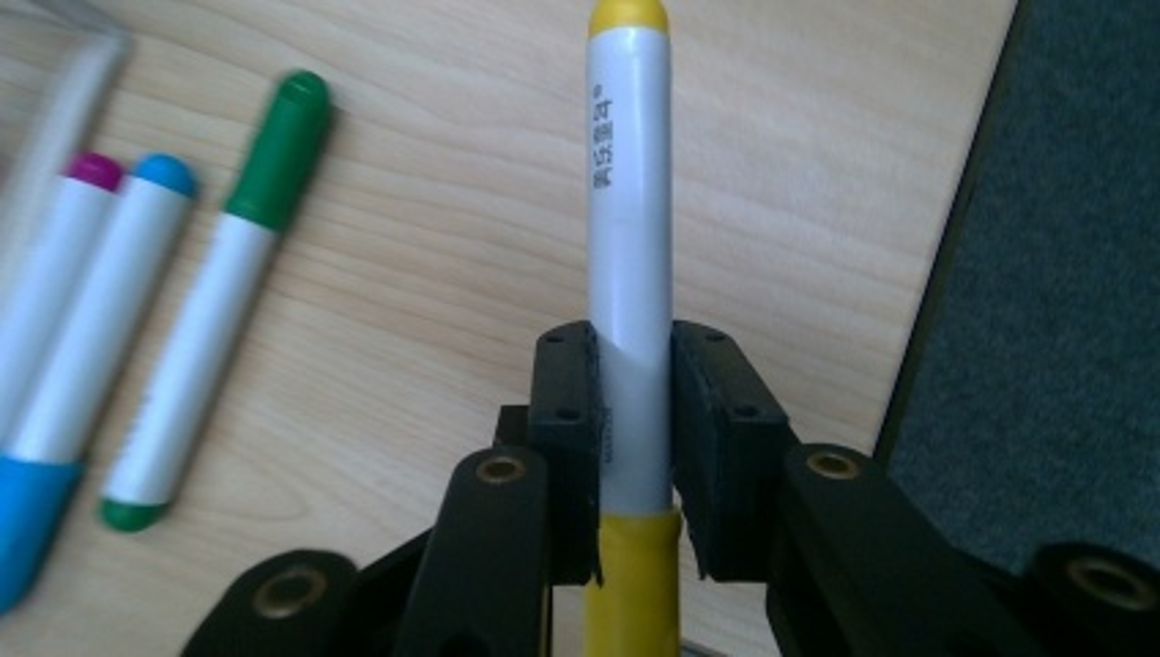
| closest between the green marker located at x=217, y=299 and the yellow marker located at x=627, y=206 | yellow marker |
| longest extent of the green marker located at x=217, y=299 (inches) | 5.2 |
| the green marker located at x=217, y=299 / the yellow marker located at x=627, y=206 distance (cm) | 12.5 |
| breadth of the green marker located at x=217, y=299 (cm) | 1.6 |
